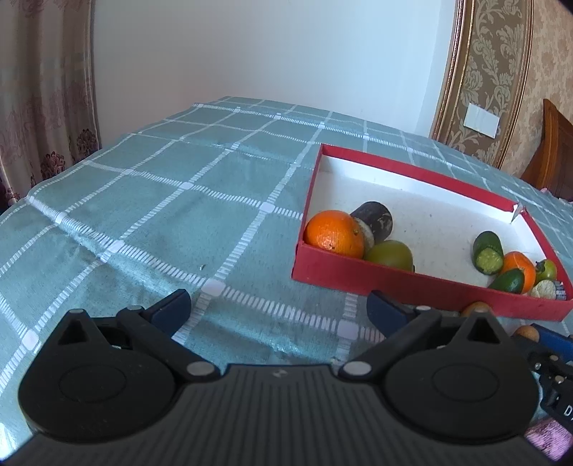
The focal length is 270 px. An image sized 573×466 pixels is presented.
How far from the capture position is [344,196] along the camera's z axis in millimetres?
273

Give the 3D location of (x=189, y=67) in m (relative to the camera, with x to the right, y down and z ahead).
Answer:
(-0.290, -0.516, 0.720)

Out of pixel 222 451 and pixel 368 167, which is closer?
pixel 222 451

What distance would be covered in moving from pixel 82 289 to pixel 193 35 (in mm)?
839

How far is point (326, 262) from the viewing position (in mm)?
159

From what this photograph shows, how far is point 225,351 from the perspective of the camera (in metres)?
0.13

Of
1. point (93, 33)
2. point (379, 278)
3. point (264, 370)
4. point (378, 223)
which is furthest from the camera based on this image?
point (93, 33)

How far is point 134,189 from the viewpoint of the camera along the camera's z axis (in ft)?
0.81

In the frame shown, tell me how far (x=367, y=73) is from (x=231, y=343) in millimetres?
865

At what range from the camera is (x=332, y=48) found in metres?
0.68

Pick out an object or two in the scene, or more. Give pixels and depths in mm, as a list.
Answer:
- worktop (150, 215): 216 mm

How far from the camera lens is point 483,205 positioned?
286 mm

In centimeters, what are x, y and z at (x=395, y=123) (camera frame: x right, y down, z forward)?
(40.3, -36.0, 81.3)

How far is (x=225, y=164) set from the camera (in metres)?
0.31

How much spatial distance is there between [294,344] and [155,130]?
0.40 meters

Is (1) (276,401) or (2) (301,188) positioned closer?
(1) (276,401)

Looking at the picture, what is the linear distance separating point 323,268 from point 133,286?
12.6 centimetres

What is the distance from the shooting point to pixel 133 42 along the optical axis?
2.100ft
